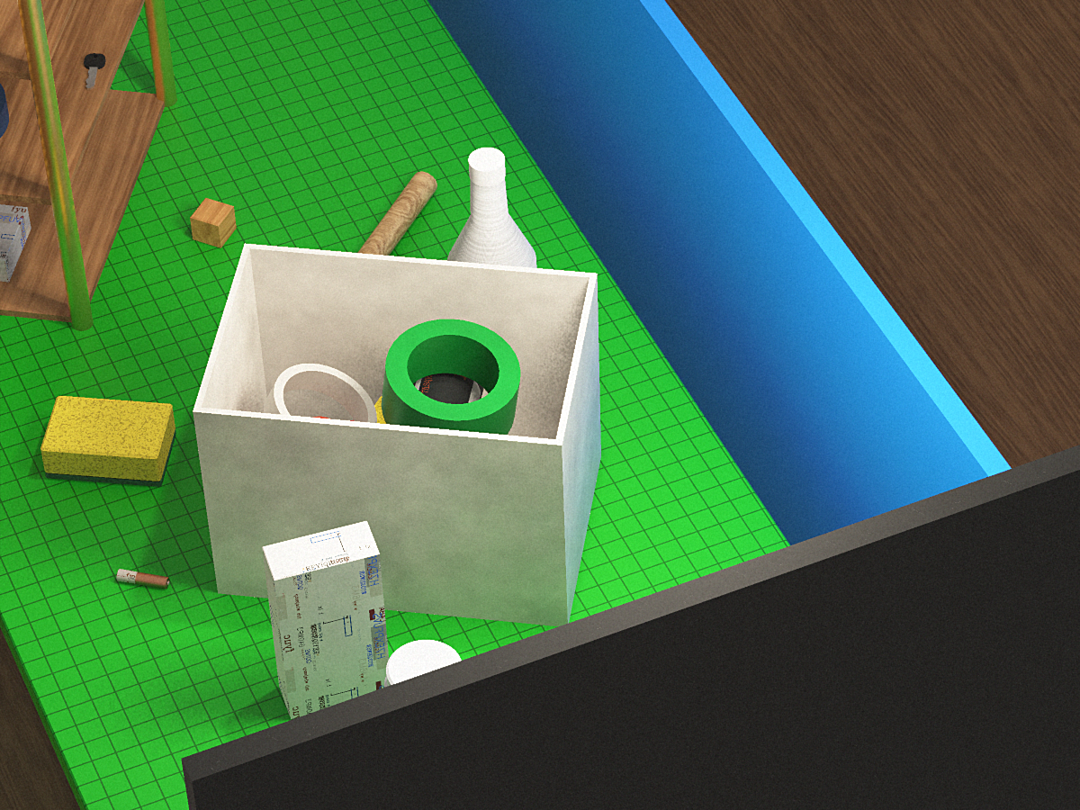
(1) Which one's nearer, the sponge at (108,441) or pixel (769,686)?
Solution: pixel (769,686)
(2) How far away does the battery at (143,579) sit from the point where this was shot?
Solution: 3.0 meters
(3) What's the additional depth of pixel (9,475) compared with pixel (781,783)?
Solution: 0.7 meters
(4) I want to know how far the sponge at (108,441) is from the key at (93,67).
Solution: 0.4 meters
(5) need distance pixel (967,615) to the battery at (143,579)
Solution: 0.9 meters
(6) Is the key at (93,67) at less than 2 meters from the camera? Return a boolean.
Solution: false
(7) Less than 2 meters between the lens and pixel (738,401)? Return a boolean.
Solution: false
